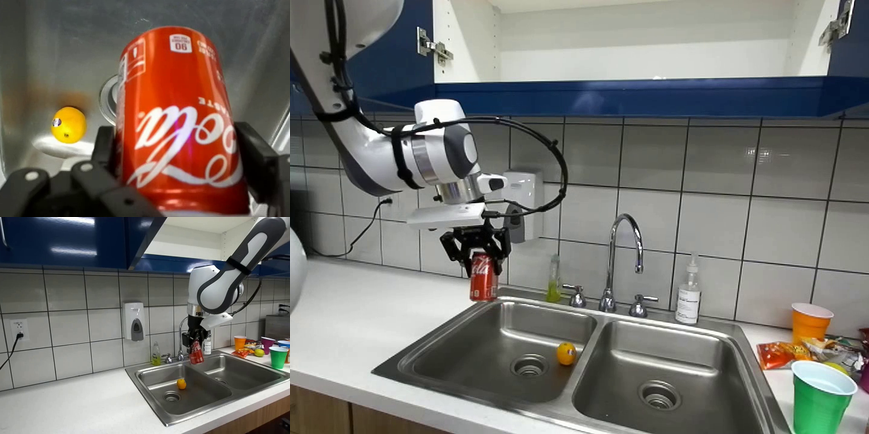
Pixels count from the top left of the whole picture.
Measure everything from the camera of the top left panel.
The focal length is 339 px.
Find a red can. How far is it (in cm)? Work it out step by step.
Location: (178, 118)
Edges: (116, 120), (232, 120)
Size in pixels = 232 - 116 = 116 px
Actual size ≈ 5.1 cm
Depth = focal length * actual size / size in pixels = 339 * 5.1 / 116 = 14.9 cm
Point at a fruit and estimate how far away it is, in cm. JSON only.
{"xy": [70, 125], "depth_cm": 55.0}
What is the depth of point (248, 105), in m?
0.501
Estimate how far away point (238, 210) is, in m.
0.125
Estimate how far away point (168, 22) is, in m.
0.480
